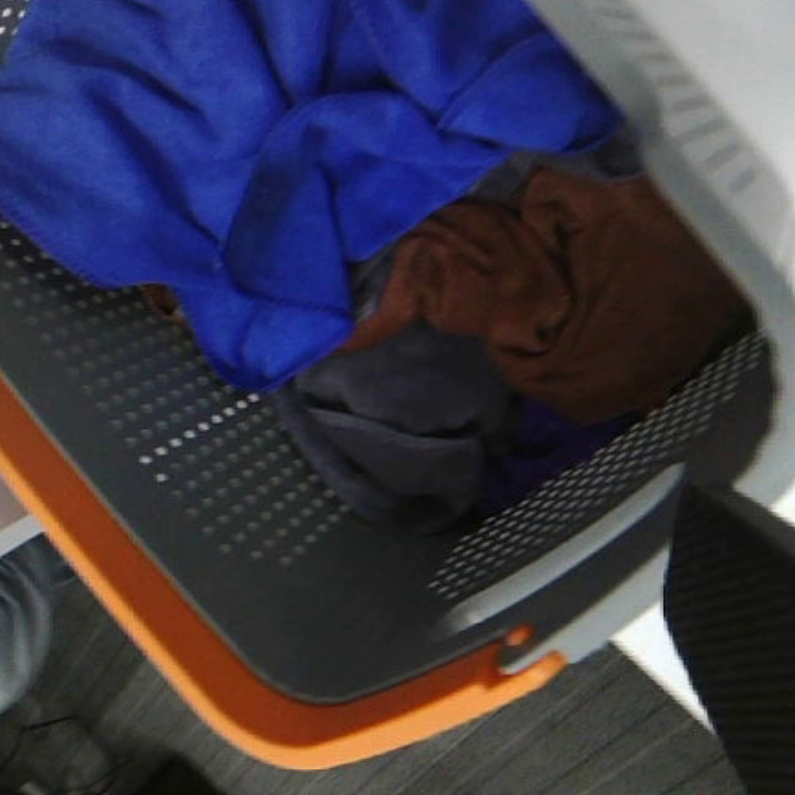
The lateral offset of the brown cloth at (x=565, y=284) from the gripper fingertips is 10.4 centimeters right.
The vertical component of the royal-blue towel at (x=238, y=121)'s offset from the gripper axis, in the wrist image, is 1.3 centimeters up.
Horizontally, the grey perforated basket at (x=92, y=432) is offset from the gripper to the left.
The remaining forward travel before the fingers are even with the royal-blue towel at (x=238, y=121) is 29.2 centimeters.
Measured at the fingertips, my distance to the dark grey cloth at (x=401, y=421) is 28.7 centimeters.
Along where the gripper points, the separation between its tips and the brown cloth at (x=565, y=284) is 25.3 centimeters.
